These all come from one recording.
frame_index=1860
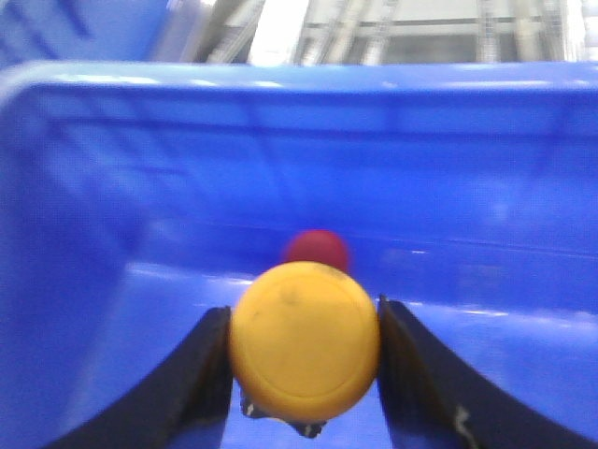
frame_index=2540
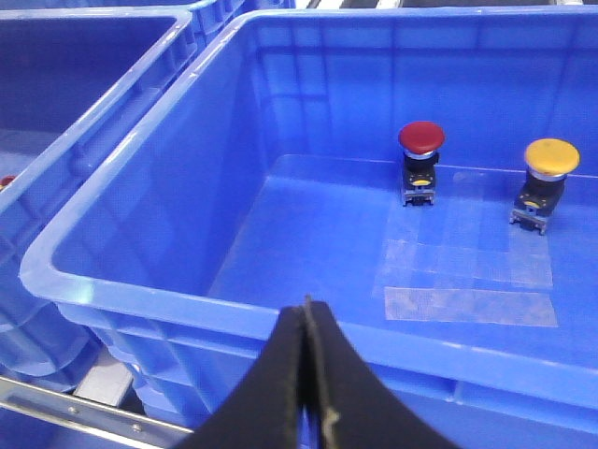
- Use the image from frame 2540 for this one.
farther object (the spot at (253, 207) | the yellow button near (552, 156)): the spot at (253, 207)
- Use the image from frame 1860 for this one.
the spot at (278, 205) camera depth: 31.8 centimeters
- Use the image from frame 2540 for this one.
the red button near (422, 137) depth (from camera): 40.3 centimeters
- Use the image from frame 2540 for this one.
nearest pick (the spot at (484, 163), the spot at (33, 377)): the spot at (33, 377)
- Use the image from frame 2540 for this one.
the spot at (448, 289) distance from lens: 38.2 centimeters
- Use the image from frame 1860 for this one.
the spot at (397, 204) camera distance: 28.5 centimeters
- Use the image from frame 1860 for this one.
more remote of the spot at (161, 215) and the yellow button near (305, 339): the spot at (161, 215)
